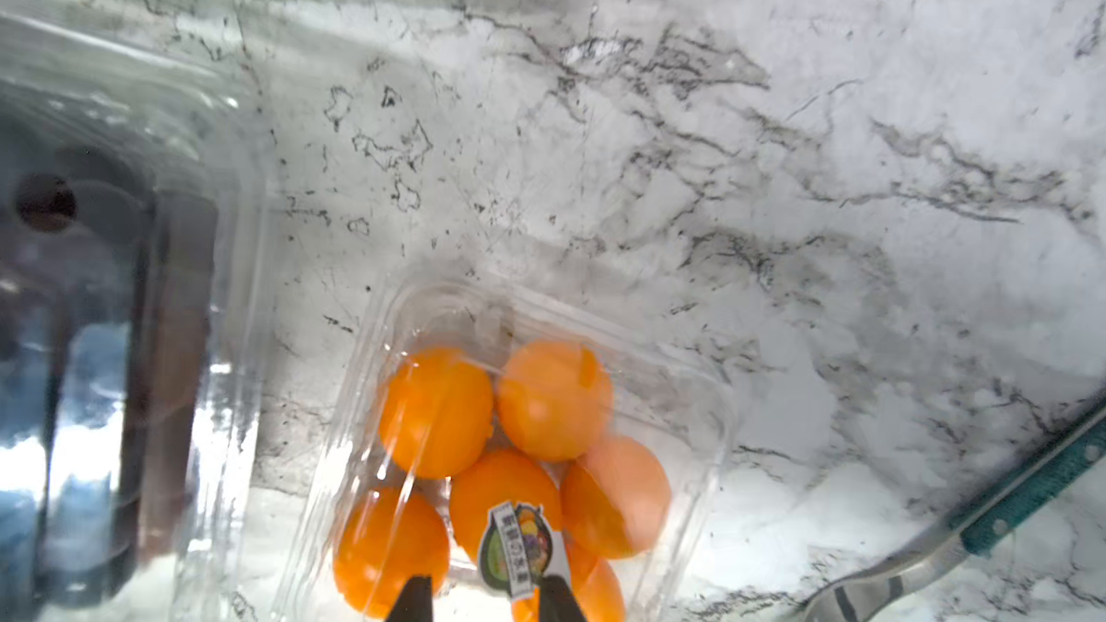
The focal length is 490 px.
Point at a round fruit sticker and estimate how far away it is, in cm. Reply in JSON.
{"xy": [522, 547], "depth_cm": 13.2}
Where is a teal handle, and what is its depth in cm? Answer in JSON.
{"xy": [995, 523], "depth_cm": 18.6}
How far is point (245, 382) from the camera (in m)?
0.147
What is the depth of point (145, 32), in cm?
13.2
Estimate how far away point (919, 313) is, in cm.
18.2
